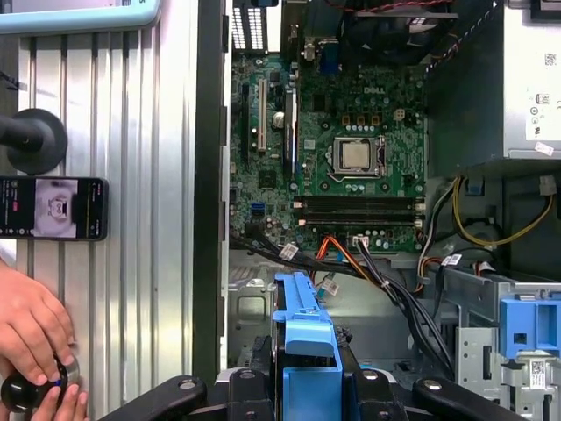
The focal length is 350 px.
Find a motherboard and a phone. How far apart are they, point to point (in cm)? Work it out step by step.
Motherboard: at (328, 151), depth ≈ 42.9 cm
Phone: at (44, 208), depth ≈ 42.8 cm
Gap across the image ≈ 36.1 cm
Depth gap = 42.9 − 42.8 = 0.1 cm
Distance = √(gap across the image² + depth gap²) = √(36.1² + 0.1²) = 36.1 cm
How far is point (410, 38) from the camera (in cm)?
33.4
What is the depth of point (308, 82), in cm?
43.2
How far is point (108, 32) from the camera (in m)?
0.443
